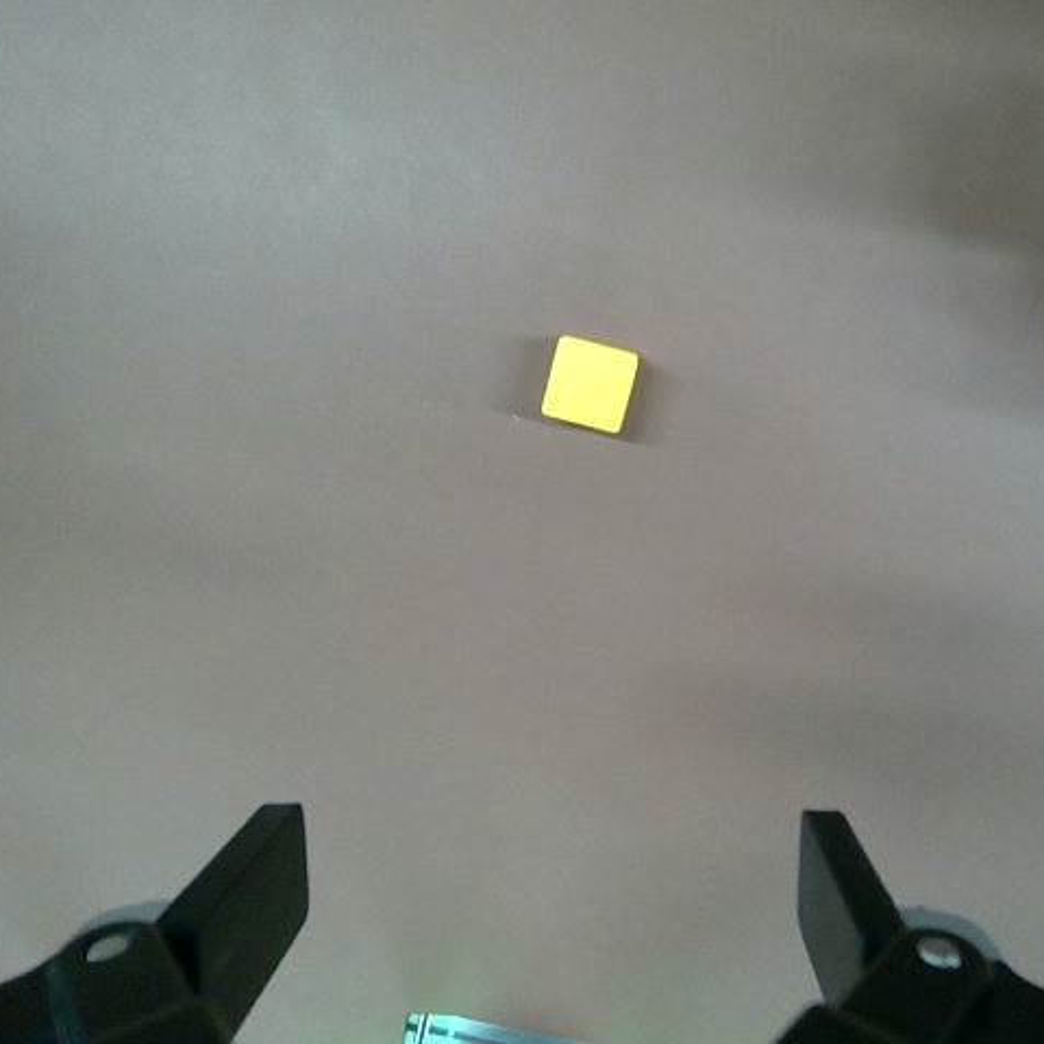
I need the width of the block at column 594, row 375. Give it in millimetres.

49 mm

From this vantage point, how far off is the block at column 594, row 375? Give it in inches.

20.1 in

